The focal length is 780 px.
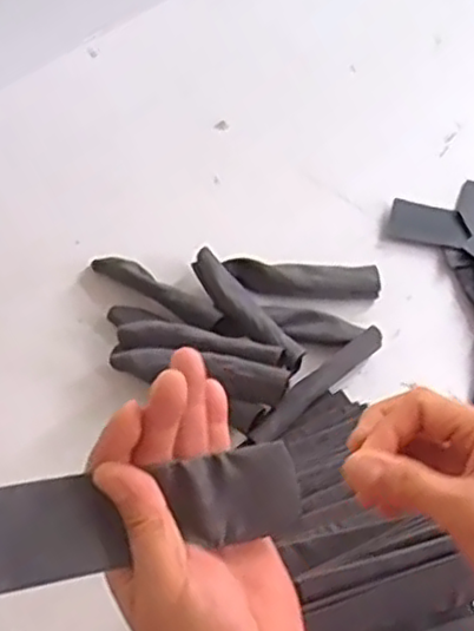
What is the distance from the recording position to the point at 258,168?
823 mm

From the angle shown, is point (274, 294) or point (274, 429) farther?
point (274, 294)

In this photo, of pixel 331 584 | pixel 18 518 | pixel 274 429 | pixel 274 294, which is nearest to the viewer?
pixel 18 518

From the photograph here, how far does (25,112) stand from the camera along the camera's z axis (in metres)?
0.891

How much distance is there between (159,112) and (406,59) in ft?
0.927

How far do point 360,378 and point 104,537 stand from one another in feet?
1.403

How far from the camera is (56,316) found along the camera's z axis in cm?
75.4

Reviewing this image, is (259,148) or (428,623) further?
(259,148)

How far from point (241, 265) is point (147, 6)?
0.362m

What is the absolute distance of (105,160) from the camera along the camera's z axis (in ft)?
2.802

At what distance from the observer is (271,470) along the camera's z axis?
1.155ft

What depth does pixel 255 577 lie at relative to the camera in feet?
1.142

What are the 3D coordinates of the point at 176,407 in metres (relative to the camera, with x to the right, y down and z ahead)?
(-0.026, 0.039, 0.328)

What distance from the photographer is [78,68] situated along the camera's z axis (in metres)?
0.908

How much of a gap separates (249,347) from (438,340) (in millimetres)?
188

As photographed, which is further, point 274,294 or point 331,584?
point 274,294

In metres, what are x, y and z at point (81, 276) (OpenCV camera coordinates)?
(-0.152, -0.038, 0.770)

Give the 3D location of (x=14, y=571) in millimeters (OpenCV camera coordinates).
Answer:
(-93, 107, 322)

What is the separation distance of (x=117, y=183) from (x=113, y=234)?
0.202ft

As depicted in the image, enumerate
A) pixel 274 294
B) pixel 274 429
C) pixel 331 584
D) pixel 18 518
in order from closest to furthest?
pixel 18 518 < pixel 331 584 < pixel 274 429 < pixel 274 294

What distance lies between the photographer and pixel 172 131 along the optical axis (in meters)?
0.857

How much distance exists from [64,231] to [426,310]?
1.206ft

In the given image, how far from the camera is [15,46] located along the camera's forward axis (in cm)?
90.3
